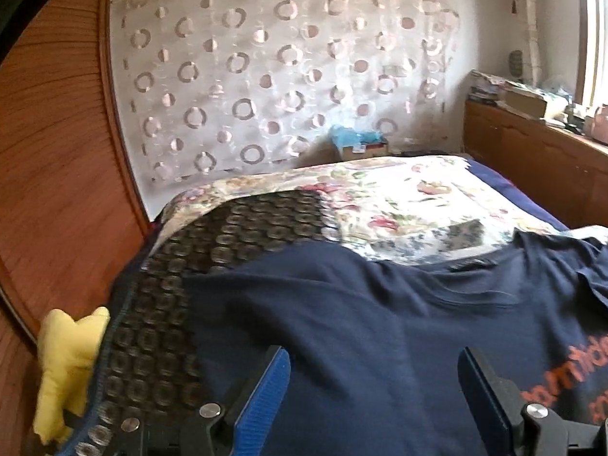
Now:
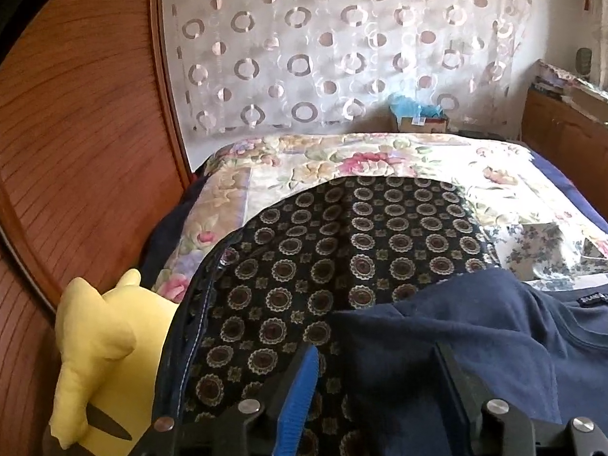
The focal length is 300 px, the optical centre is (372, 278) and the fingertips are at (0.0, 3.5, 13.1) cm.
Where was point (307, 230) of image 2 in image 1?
[197, 240]
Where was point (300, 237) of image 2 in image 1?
[190, 246]
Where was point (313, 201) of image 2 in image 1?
[208, 221]
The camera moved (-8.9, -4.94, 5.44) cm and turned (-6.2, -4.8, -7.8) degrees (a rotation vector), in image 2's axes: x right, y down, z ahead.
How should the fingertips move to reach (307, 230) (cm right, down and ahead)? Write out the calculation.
In image 1: (197, 240)
Lens distortion: too large to triangulate
Estimated depth ≈ 18.6 cm
Right of the camera ≈ -4.2 cm
Down from the camera ≈ -3.0 cm
From the fingertips = (right, down, depth) - fingertips = (-4.2, -3.0, 18.6) - (0.0, 3.5, 13.1) = (-4.2, -6.5, 5.5) cm
Is that point where the fingertips would close? no
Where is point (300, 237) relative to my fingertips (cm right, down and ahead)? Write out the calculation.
In image 1: (190, 246)
Lens distortion: too large to triangulate
Estimated depth ≈ 18.1 cm
Right of the camera ≈ -4.5 cm
Down from the camera ≈ -2.5 cm
From the fingertips = (right, down, depth) - fingertips = (-4.5, -2.5, 18.1) - (0.0, 3.5, 13.1) = (-4.5, -6.0, 5.0) cm
Is that point where the fingertips would close? no
